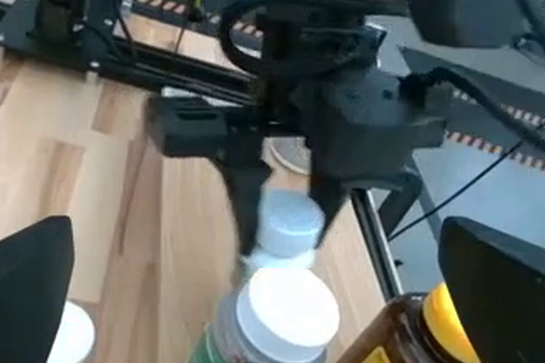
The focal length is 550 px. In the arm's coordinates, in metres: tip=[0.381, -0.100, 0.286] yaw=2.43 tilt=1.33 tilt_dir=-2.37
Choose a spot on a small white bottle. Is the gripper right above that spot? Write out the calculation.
Small white bottle: pixel (292, 217)
Where the gripper would land: below the picture
Gap right in the picture ≈ 0.092 m
Gap up in the picture ≈ 0.178 m
Picture right, in the arm's axes = (cos(yaw), sin(yaw)) = (cos(2.43), sin(2.43)) = (-0.757, 0.653)
Picture up, in the arm's axes = (-sin(yaw), cos(yaw)) = (-0.653, -0.757)
Move = gap right · picture right + gap up · picture up = 0.092 · (-0.757, 0.653) + 0.178 · (-0.653, -0.757) = (-0.186, -0.075) m
Target = tip + move = (0.381, -0.100) + (-0.186, -0.075) = (0.195, -0.175) m
Distance to move = √((-0.186)² + (-0.075)²) = 0.201 m
Lined up (within 0.02 m)? 0.201 ≥ 0.02, so no
